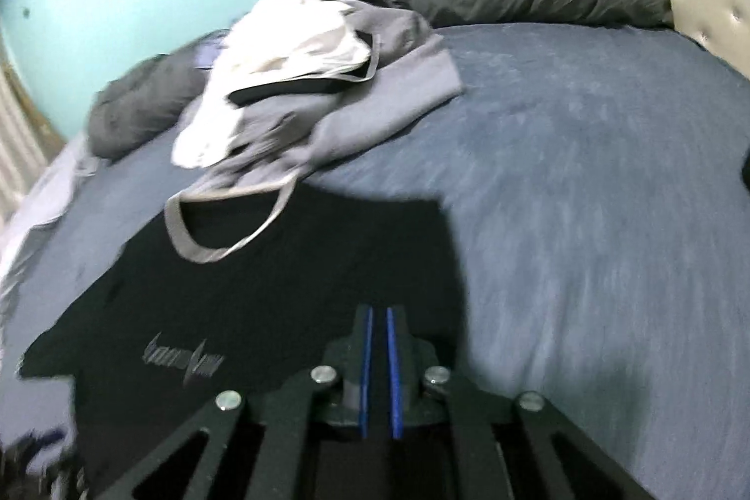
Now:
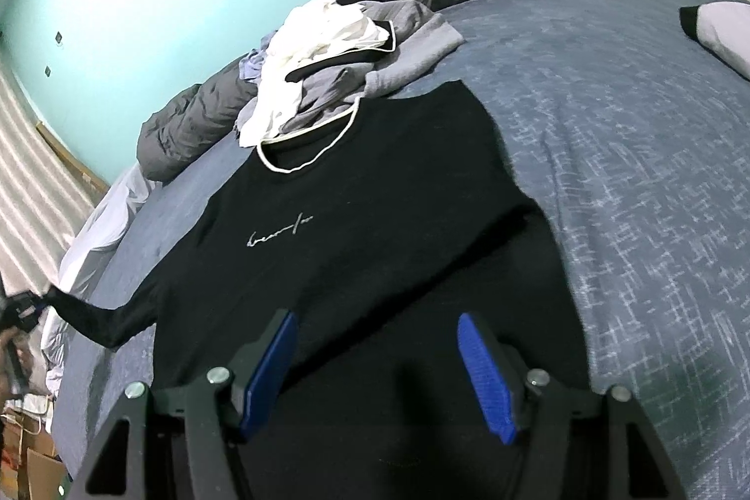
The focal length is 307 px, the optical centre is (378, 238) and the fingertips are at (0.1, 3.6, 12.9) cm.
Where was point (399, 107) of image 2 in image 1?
[337, 216]
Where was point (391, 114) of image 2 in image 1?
[324, 233]
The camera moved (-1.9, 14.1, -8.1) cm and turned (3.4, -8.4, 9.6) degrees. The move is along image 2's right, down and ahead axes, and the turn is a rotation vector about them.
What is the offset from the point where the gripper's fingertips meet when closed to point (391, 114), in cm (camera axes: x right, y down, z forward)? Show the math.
Same point in image 1: (324, 233)
Lens distortion: small
Corrected for the turn = (324, 233) rotated by (-3.4, 8.4, -9.6) degrees = (371, 256)
Disparity in y = 256 - 114 = 142 px
Pixels from centre = 256 - 238 = 18 px
Depth = (focal length × move down - pixels from centre × move ahead) / disparity = (307 × 14.1 - 18 × (-8.1)) / 142 = (4328.7 - (-145.8)) / 142 = 4474.5 / 142 = 31.5 cm
Right of the camera ≈ 1.5 cm
Down from the camera ≈ -13.5 cm
Offset = (right, down, depth) - fingertips = (1.5, -13.5, 31.5) - (0.1, 3.6, 12.9) = (1.4, -17.1, 18.6) cm
Is that point where the fingertips would close? no
